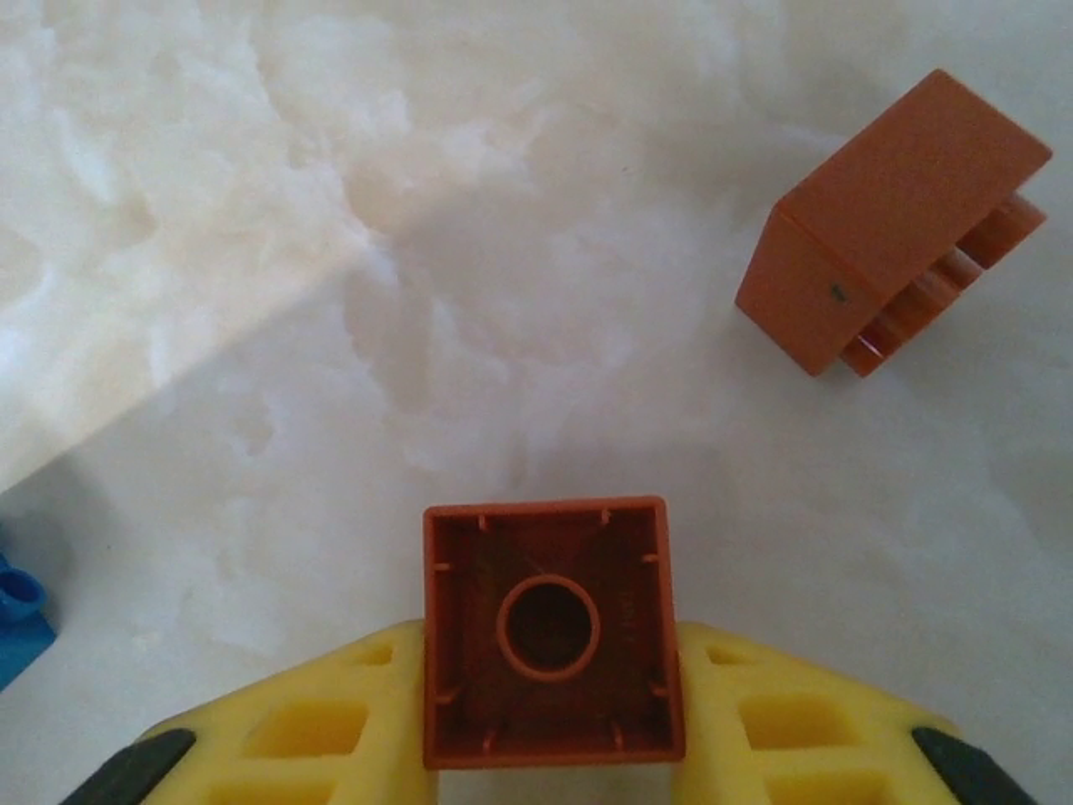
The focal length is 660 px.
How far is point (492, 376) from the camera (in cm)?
11.8
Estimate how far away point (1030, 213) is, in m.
0.086
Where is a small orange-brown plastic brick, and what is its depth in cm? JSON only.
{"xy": [896, 225], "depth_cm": 8.3}
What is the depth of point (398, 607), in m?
0.109
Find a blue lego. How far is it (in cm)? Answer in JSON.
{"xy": [27, 633], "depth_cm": 10.9}
